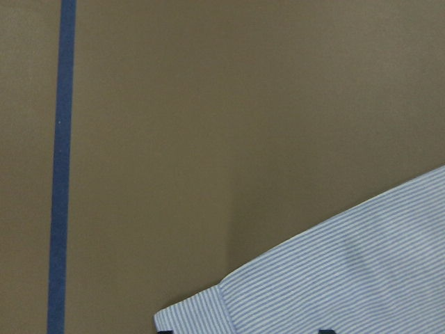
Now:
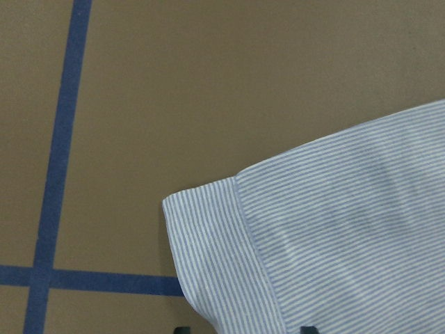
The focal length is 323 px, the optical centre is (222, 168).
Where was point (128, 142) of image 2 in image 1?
[118, 263]
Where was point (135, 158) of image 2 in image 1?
[126, 277]
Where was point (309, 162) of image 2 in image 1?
[288, 261]
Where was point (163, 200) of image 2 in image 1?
[155, 316]
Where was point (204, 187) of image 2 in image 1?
[190, 299]
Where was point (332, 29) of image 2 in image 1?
[296, 128]
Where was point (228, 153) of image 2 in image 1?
[211, 261]
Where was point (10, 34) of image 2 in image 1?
[6, 178]
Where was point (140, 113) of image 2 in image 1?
[127, 234]
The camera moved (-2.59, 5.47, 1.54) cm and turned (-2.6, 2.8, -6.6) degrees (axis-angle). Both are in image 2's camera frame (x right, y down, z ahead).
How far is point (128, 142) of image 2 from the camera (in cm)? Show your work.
Same point in image 1: (118, 263)
Lens distortion: small
Without the rotation = (118, 263) rotated by (2.6, -2.8, 6.6) degrees = (92, 235)
Parallax in y = 235 - 142 = 93 px
Pixels from centre = 235 - 168 = 67 px
Depth = (focal length * move down - pixels from centre * move ahead) / parallax = (323 * 5.47 - 67 * 1.54) / 93 = (1766.81 - 103.18) / 93 = 1663.63 / 93 = 17.9 cm
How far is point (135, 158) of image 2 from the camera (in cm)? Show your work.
Same point in image 1: (126, 277)
Lens distortion: small
Without the rotation = (126, 277) rotated by (2.6, -2.8, 6.6) degrees = (99, 250)
Parallax in y = 250 - 158 = 92 px
Pixels from centre = 250 - 168 = 82 px
Depth = (focal length * move down - pixels from centre * move ahead) / parallax = (323 * 5.47 - 82 * 1.54) / 92 = (1766.81 - 126.28) / 92 = 1640.53 / 92 = 17.8 cm
